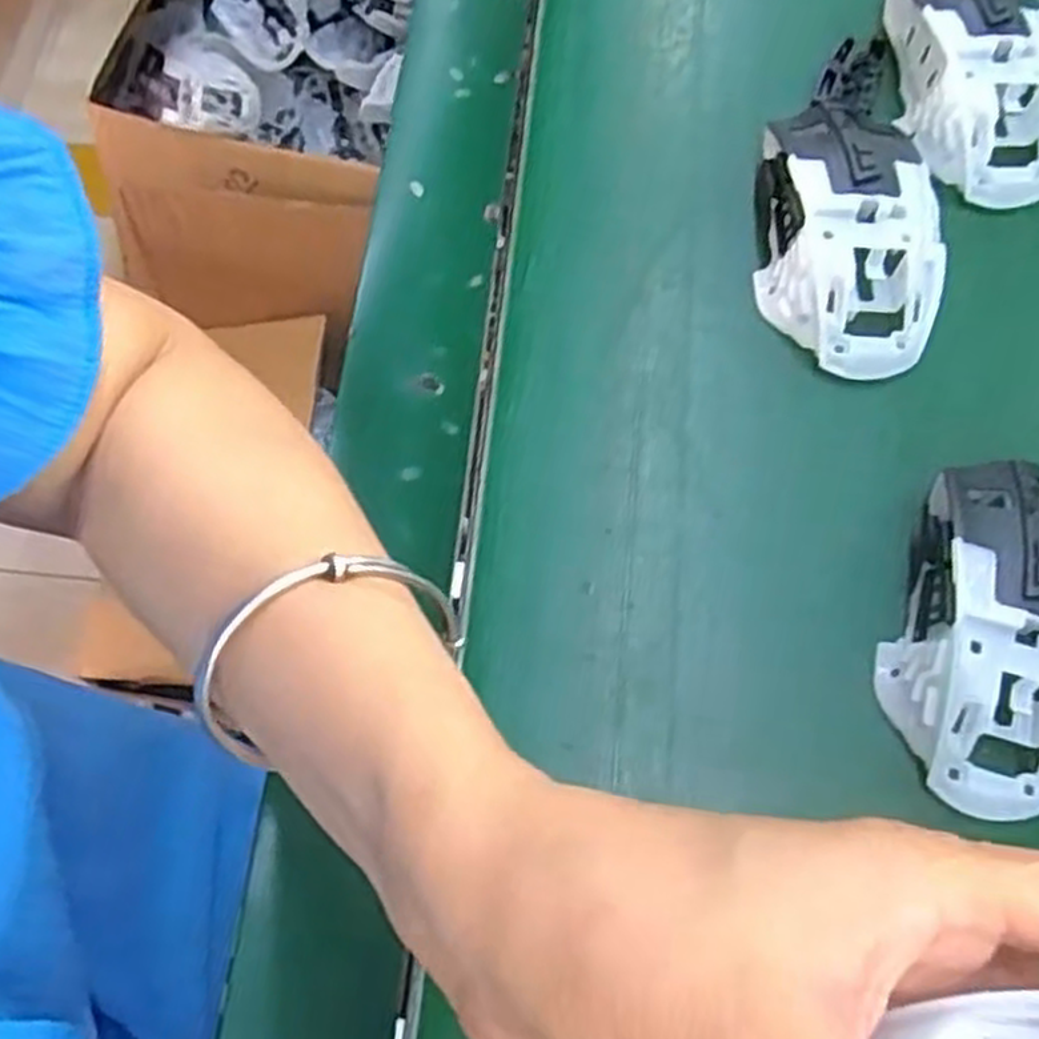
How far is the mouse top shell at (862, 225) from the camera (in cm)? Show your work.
Endpoints: (842, 107), (843, 379)
Real size ≈ 10.3 cm
Size in the image = √((843 − 842)² + (379 − 107)²) = 272 px
Focal length ≈ 980 px
Depth = focal length × real size ÷ size in the image = 980 × 10.3 ÷ 272 = 37.1 cm
